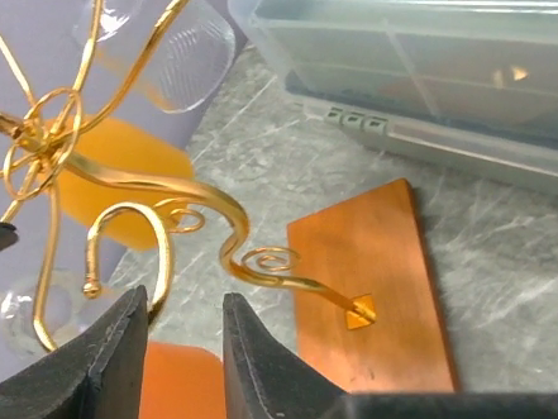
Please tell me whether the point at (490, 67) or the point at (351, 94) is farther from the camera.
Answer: The point at (351, 94).
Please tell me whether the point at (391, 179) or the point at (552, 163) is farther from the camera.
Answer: The point at (391, 179).
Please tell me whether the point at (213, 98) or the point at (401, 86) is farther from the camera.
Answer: The point at (213, 98).
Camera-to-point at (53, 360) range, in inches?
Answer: 3.5 in.
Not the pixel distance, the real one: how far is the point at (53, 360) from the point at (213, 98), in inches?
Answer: 25.9 in.
